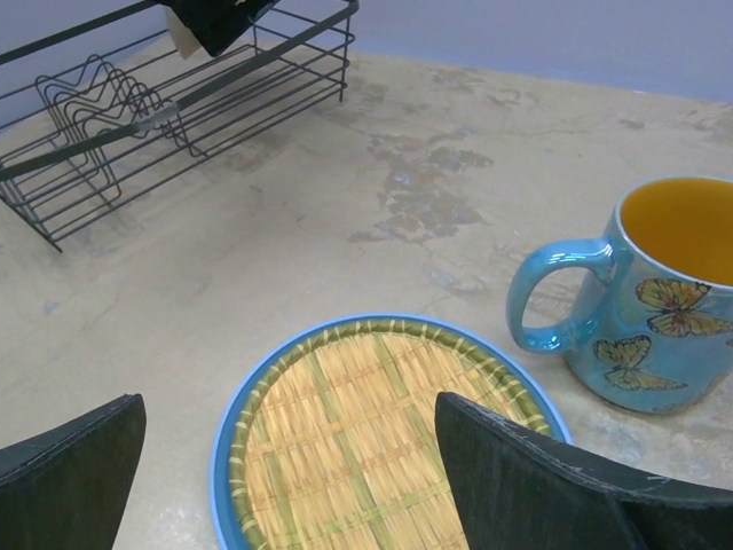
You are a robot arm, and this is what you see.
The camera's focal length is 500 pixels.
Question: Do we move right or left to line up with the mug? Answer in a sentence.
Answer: With the gripper as reference, the mug sits to the right.

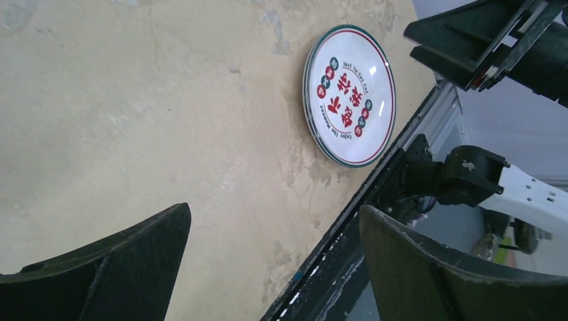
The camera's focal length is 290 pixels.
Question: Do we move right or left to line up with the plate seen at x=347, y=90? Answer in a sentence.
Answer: With the gripper as reference, the plate seen at x=347, y=90 sits to the right.

